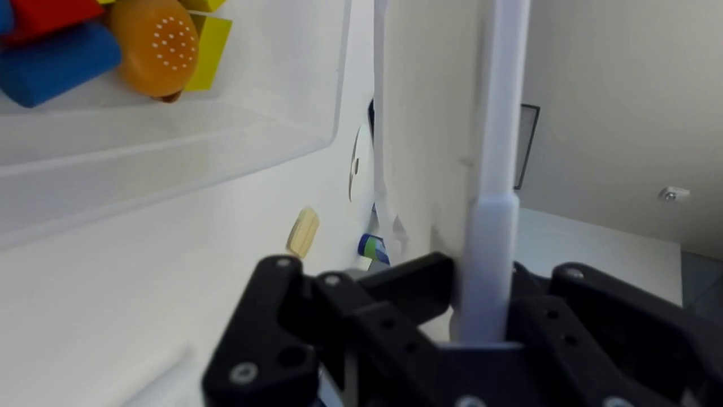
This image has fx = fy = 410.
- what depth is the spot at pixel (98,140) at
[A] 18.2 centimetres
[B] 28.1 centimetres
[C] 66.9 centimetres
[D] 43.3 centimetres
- [B]
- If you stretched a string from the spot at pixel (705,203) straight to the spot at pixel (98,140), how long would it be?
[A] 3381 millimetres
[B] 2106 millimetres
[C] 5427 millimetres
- [A]
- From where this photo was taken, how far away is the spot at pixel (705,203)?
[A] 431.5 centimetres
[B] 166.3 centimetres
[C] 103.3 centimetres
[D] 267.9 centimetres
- [D]
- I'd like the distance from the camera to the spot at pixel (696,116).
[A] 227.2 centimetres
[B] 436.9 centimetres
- [A]
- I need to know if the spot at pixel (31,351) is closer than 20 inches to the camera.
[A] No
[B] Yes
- [B]
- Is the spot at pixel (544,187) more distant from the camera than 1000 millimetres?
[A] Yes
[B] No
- [A]
